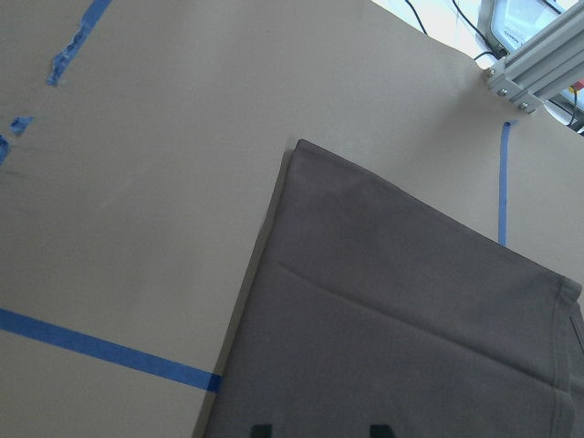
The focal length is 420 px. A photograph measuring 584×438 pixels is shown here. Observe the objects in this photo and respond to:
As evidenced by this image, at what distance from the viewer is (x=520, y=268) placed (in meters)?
0.407

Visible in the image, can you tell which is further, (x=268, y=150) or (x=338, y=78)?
(x=338, y=78)

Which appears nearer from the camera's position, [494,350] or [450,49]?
[494,350]

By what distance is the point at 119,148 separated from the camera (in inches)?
11.15

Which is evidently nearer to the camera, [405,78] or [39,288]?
[39,288]

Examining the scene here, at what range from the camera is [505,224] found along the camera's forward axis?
0.419m

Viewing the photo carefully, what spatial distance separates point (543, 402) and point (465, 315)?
0.334ft

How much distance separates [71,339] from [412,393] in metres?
0.232

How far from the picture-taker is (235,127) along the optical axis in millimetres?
327

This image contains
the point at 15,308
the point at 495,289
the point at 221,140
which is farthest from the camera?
the point at 495,289

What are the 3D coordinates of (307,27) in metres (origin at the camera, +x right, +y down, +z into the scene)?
(0.014, -0.181, 0.396)

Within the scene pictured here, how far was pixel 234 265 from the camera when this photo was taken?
289 mm

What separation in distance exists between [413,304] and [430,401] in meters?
0.072

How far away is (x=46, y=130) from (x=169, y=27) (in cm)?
12.8

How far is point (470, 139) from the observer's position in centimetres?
44.1

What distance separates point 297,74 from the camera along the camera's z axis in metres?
0.371

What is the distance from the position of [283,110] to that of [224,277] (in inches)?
5.95

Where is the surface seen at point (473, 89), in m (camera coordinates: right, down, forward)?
(0.200, -0.146, 0.470)

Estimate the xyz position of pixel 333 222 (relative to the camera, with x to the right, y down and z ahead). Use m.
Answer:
(0.032, 0.001, 0.334)

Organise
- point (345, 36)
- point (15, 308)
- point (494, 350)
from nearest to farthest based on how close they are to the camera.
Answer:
point (15, 308) < point (494, 350) < point (345, 36)

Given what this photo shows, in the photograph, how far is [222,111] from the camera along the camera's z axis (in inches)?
12.84

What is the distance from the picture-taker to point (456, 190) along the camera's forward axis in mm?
406

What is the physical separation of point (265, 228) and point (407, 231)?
0.129 m
